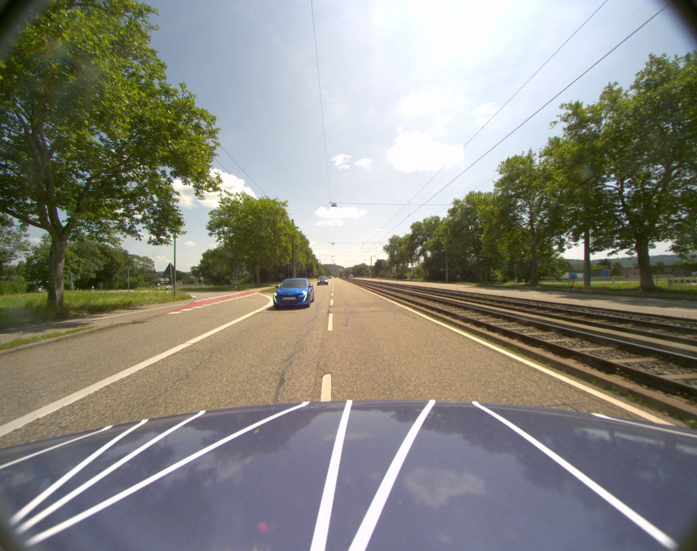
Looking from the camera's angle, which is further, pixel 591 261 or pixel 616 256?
pixel 591 261

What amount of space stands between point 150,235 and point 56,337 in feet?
33.8

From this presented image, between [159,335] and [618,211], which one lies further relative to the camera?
[618,211]

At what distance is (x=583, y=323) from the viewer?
8.70 meters

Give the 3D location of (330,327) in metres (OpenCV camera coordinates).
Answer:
(-0.63, 1.58, 7.85)

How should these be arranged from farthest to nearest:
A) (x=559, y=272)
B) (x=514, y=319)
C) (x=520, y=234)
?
1. (x=559, y=272)
2. (x=520, y=234)
3. (x=514, y=319)

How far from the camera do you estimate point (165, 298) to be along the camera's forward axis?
62.6ft

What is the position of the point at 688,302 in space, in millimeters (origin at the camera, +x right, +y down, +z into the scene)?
(19008, 1341, 13724)

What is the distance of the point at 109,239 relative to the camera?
50.2 feet

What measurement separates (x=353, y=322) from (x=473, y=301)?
419 inches

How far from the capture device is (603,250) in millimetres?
19718

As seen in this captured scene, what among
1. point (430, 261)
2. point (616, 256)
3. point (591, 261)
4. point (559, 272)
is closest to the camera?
point (616, 256)

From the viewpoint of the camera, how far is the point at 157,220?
14.8 metres

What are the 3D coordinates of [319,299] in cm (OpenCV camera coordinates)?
(-209, 148, 1678)

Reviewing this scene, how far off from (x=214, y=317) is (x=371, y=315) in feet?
22.3

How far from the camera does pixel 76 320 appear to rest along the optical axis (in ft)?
33.7

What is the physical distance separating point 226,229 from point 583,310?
40.2 metres

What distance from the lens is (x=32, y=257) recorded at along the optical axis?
45783 millimetres

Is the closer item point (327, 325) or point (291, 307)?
point (327, 325)

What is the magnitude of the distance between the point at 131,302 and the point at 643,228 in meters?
36.4

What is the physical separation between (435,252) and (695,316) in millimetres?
53490

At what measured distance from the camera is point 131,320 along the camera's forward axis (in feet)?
34.2

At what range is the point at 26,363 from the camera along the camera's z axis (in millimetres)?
5139
